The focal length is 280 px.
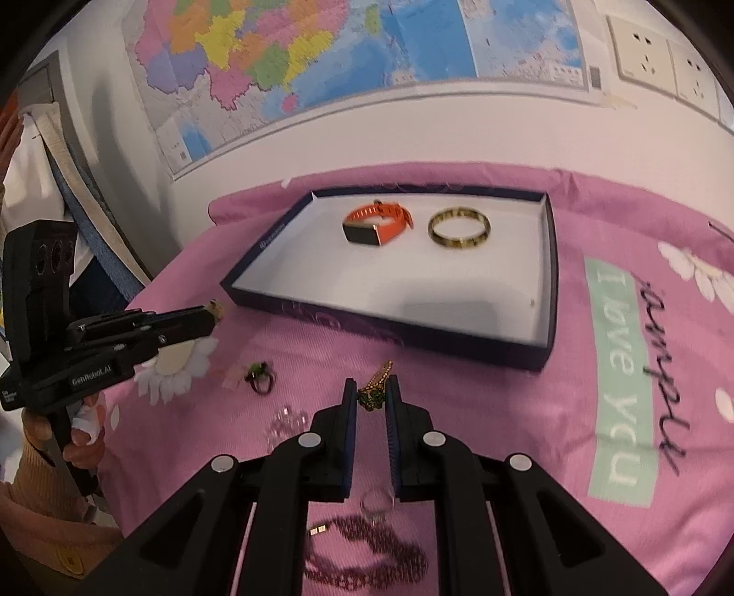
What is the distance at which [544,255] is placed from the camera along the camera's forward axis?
0.208 m

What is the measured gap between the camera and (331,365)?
0.199 meters

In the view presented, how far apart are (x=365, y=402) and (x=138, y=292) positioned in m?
0.837

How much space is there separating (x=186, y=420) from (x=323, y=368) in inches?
5.24

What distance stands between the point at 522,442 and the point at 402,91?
382mm

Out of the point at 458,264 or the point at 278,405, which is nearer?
the point at 278,405

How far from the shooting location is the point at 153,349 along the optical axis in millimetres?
132

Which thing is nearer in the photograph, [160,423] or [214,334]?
[160,423]

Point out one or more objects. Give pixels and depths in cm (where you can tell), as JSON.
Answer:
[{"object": "dark red beaded strand", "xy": [367, 556]}, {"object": "gold-and-green ornament", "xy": [374, 390], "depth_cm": 12.6}, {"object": "dark green ring", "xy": [258, 378]}, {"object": "plain clear ring", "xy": [378, 502]}]

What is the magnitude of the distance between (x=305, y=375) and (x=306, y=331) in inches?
1.68

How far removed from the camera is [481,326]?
185 millimetres

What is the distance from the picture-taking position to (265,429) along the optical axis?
173 mm

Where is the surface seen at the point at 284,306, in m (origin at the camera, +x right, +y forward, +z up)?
(-0.070, 0.230, 0.009)

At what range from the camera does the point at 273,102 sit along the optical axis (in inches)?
13.28

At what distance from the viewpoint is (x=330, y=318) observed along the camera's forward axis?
20.9cm

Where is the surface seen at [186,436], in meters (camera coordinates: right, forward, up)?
(-0.149, 0.180, -0.097)

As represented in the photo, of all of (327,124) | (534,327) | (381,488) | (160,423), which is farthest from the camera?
(327,124)

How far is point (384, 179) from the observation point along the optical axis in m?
0.355
